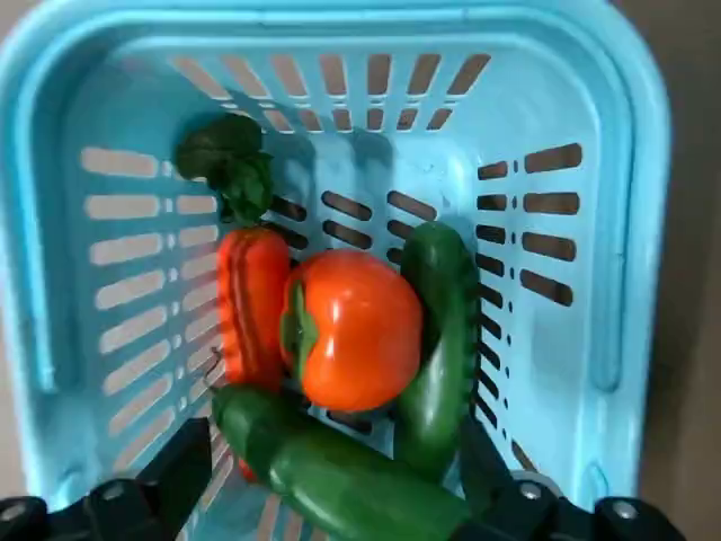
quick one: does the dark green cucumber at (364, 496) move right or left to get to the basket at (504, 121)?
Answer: Right.
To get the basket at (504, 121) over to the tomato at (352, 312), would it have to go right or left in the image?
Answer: Left.
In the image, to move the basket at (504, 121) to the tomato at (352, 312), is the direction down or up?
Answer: Down.
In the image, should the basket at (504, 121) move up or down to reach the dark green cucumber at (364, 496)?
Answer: Down.
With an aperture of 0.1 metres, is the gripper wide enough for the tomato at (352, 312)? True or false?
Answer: True.
